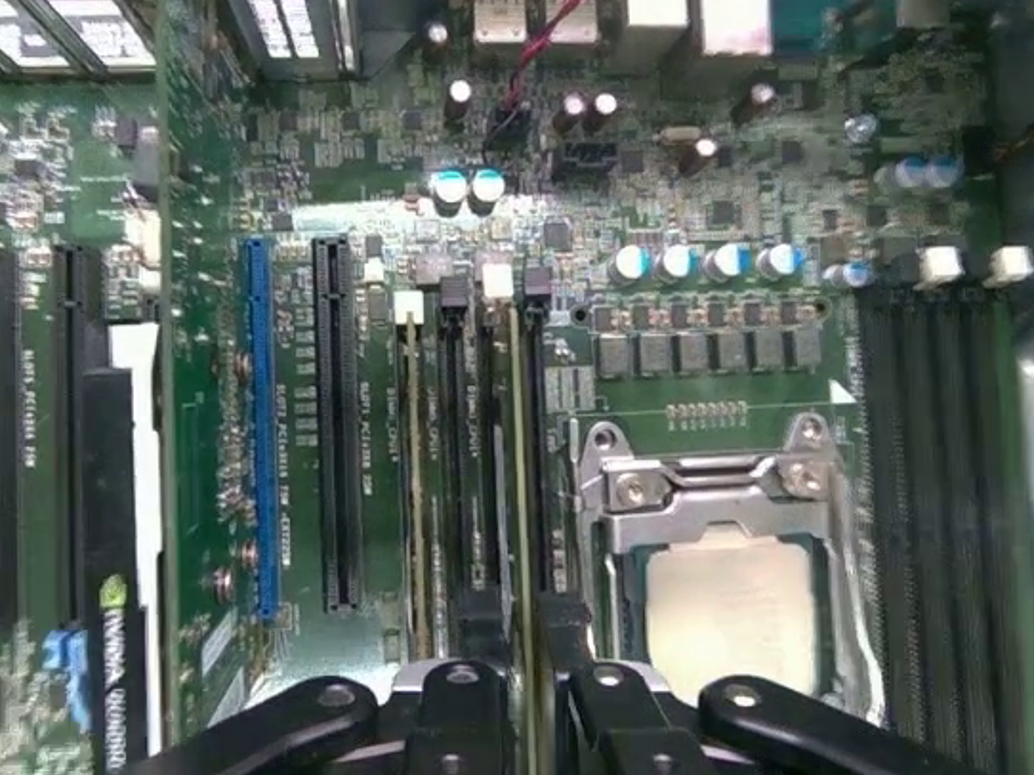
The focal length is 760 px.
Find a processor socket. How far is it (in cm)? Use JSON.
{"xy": [737, 613], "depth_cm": 18.9}
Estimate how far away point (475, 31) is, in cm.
18.4
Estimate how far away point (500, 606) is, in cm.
13.3
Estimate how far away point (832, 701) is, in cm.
19.0
